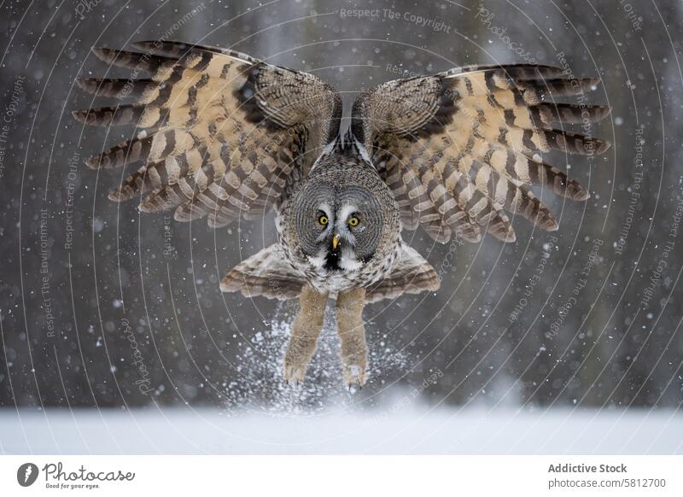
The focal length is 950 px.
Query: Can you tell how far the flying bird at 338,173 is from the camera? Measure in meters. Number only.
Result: 1.9
